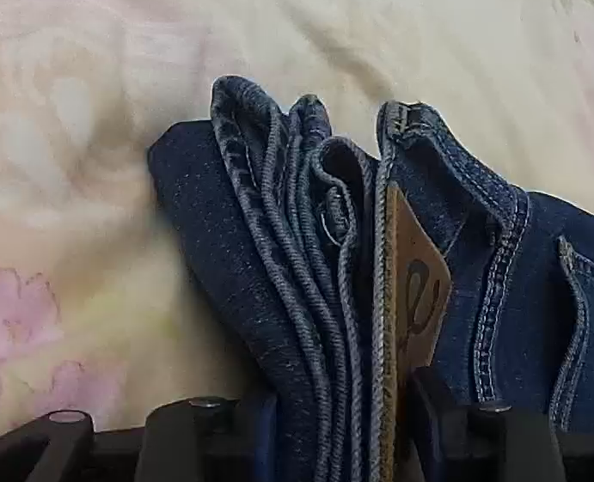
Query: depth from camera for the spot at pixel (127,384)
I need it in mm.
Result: From the lens, the spot at pixel (127,384) is about 124 mm away.
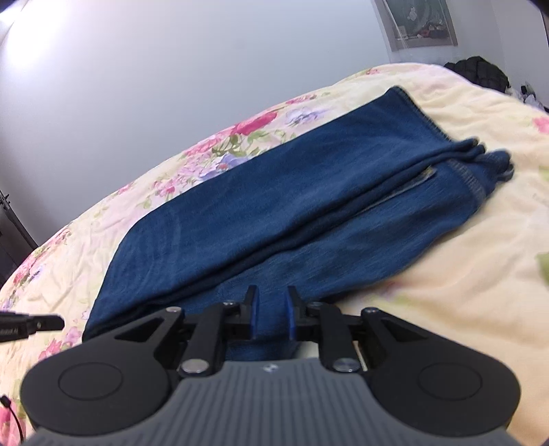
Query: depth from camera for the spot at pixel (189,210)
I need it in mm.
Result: From the lens, the spot at pixel (189,210) is about 347 mm away.
